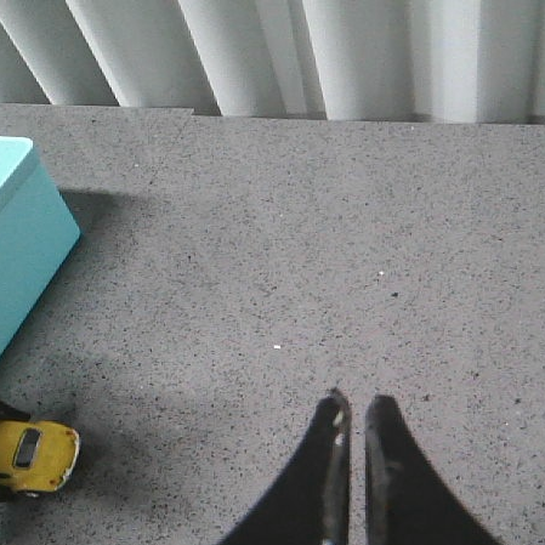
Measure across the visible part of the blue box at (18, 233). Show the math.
Real size ≈ 15.5 cm
Opposite edges: (18, 137), (18, 327)
Size in the image = 327 - 137 = 190 px
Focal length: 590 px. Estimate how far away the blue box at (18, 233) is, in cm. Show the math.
Distance from the camera = focal length * real size / size in the image = 590 * 15.5 / 190 = 48.1 cm
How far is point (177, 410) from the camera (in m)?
0.428
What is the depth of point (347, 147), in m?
0.589
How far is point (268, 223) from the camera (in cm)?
53.7
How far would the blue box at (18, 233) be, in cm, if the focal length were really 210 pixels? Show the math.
Distance from the camera = focal length * real size / size in the image = 210 * 15.5 / 190 = 17.1 cm
